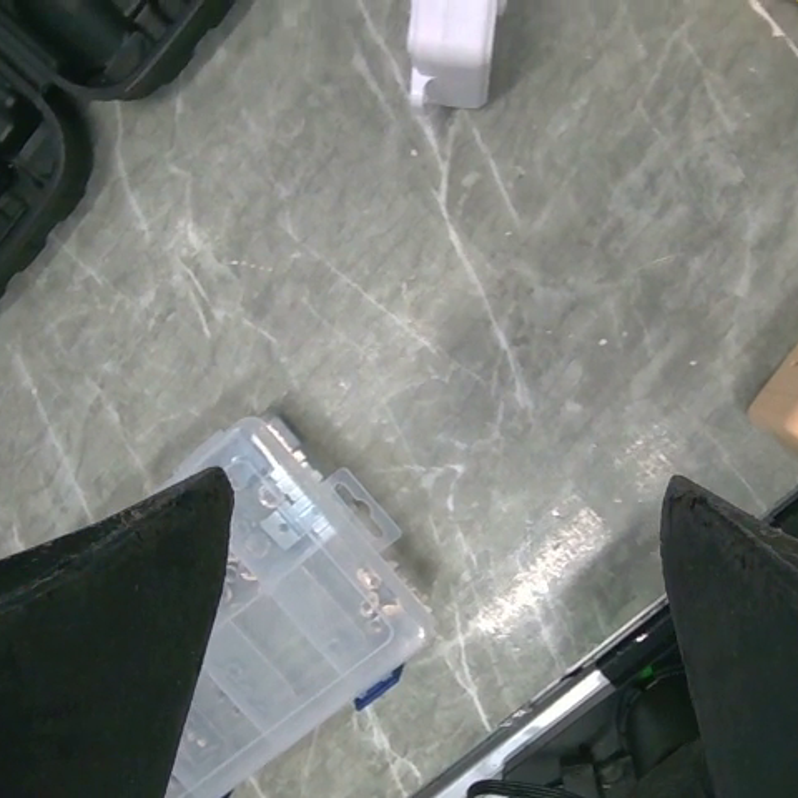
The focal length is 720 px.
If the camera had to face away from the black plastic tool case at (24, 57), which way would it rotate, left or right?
right

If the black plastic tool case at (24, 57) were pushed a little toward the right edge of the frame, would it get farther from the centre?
no

